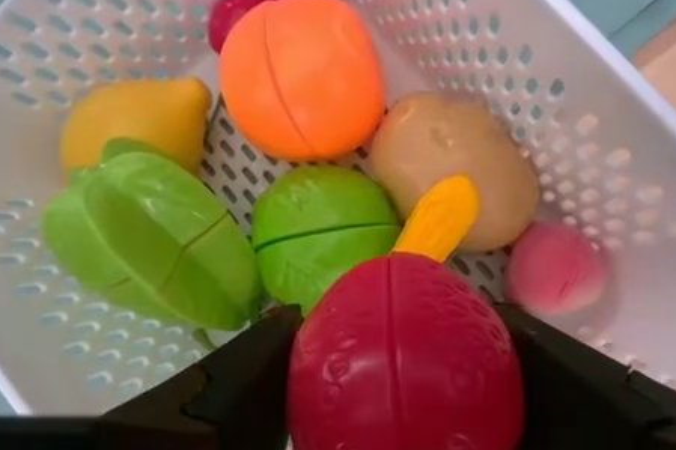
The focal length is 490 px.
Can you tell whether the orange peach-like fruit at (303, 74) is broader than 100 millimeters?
no
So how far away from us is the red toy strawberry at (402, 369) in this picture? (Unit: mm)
about 74 millimeters
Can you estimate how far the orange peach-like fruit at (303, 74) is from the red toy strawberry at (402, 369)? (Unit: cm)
about 9.5 centimeters
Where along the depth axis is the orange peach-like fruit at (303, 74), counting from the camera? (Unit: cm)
about 13.8 centimeters
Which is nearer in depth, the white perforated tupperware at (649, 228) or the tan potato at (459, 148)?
the white perforated tupperware
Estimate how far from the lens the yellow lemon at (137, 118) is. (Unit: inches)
about 6.2 inches
